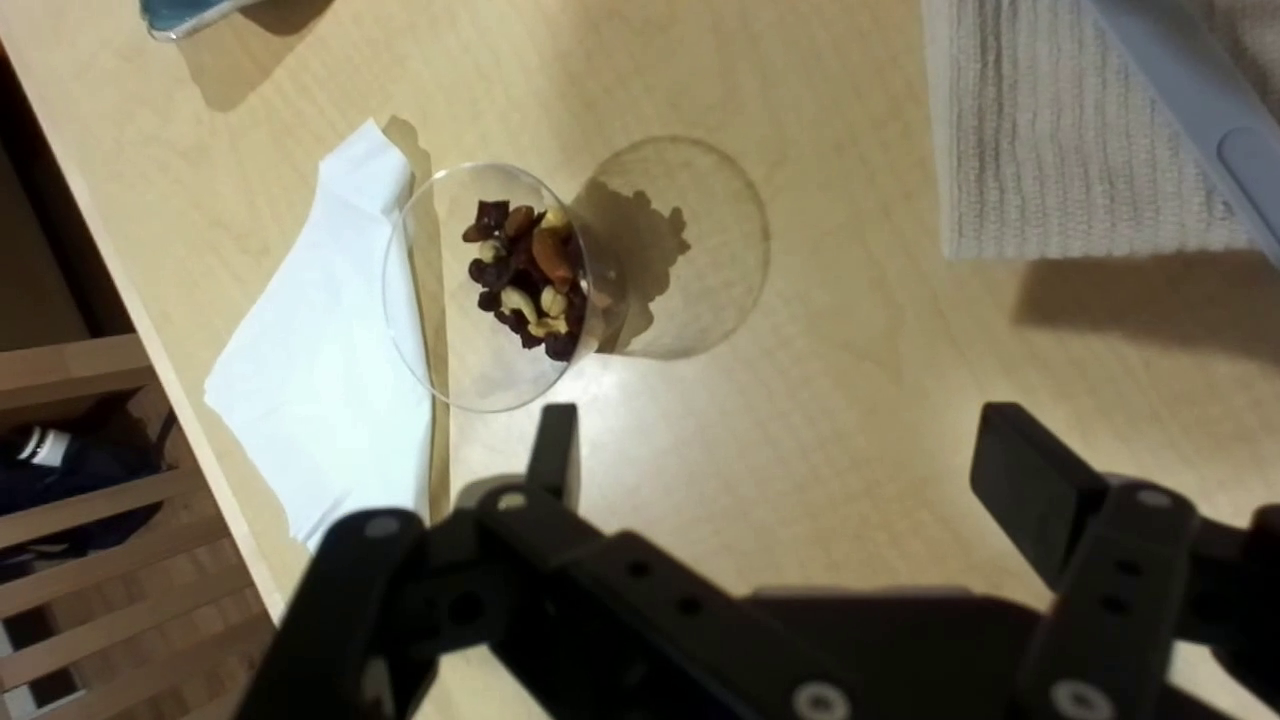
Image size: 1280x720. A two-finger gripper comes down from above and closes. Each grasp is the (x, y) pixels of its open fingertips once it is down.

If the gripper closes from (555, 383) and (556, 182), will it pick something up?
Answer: Yes

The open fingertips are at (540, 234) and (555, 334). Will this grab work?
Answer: No

